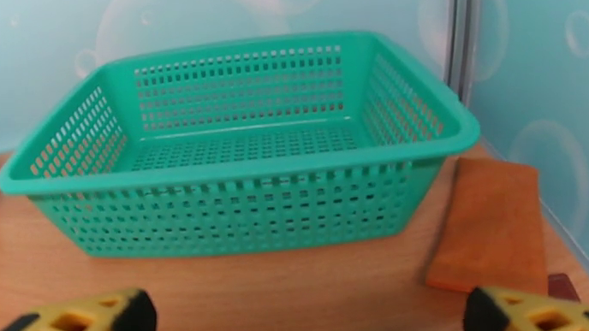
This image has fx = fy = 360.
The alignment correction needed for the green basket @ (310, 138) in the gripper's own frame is 0.3 centimeters left and 10.2 centimeters down.
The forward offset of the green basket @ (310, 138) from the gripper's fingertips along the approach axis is 30.0 centimeters.
